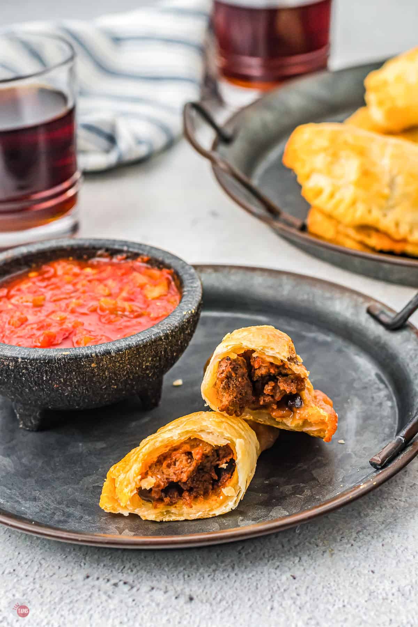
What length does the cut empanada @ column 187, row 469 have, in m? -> It's 0.082 metres long.
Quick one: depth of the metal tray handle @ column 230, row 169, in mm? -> Roughly 763 millimetres from the viewpoint.
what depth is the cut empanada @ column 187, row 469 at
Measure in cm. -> Estimated at 52.6 centimetres.
